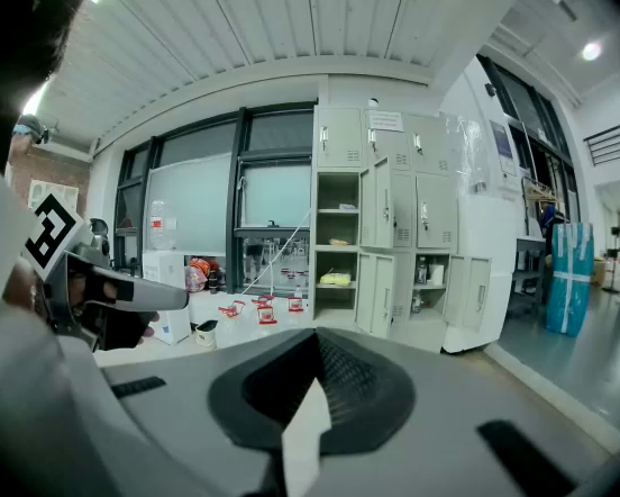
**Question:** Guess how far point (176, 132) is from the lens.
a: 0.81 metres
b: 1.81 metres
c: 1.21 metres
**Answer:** b

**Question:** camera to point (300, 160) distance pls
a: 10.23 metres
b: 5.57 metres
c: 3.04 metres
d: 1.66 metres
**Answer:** d

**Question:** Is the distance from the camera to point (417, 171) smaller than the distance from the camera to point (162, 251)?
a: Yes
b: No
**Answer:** a

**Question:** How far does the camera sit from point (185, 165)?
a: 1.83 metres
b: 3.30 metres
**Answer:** a

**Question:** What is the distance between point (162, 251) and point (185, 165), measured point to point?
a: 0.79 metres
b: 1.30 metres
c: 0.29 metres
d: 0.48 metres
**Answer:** b

